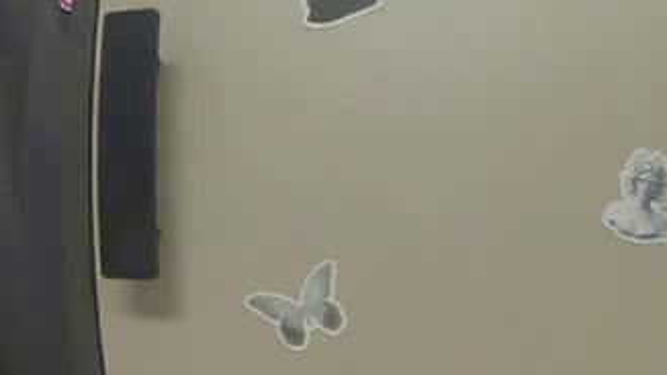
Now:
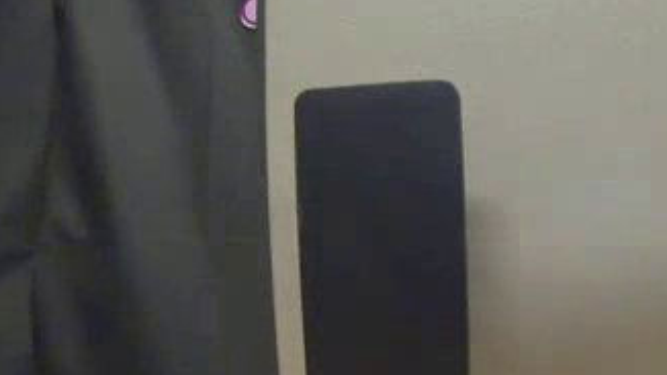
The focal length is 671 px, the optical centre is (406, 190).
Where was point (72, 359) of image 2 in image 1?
out of view
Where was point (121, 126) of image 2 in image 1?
out of view
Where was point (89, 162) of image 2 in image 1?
out of view
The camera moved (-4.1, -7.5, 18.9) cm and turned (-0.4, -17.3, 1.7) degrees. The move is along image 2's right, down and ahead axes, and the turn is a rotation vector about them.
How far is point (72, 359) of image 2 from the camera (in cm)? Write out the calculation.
Same point in image 1: out of view, so can't triangulate
Depth ~ 89.3 cm
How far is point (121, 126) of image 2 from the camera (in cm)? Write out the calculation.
Same point in image 1: out of view, so can't triangulate
Depth ~ 99.8 cm
